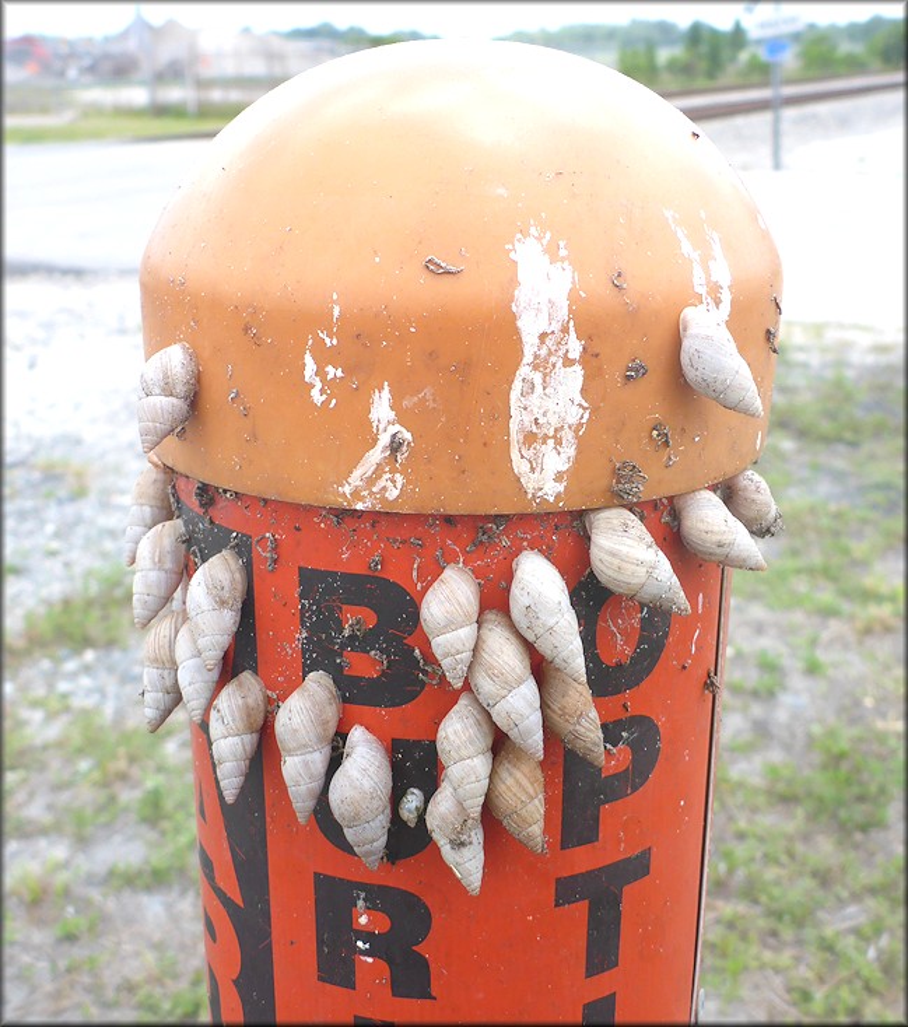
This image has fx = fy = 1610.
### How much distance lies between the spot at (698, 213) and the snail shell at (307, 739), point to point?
0.103 metres

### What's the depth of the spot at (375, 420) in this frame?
0.242 metres

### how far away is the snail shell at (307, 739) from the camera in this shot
0.254 metres

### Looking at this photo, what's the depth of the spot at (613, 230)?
0.245 metres

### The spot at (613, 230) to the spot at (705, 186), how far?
0.023 metres

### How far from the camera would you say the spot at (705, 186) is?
0.259 metres

